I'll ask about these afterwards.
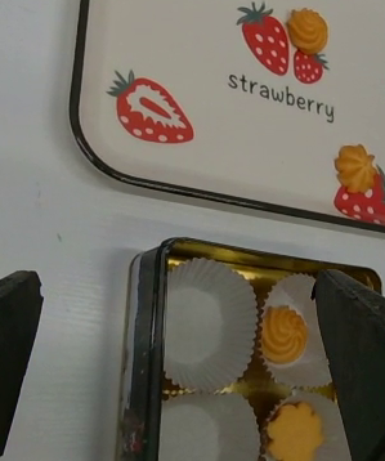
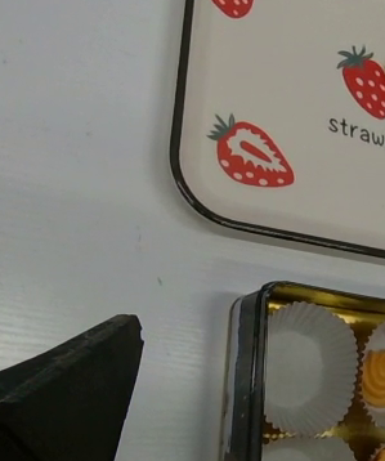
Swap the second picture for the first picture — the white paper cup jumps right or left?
Left.
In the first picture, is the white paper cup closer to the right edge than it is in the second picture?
No.
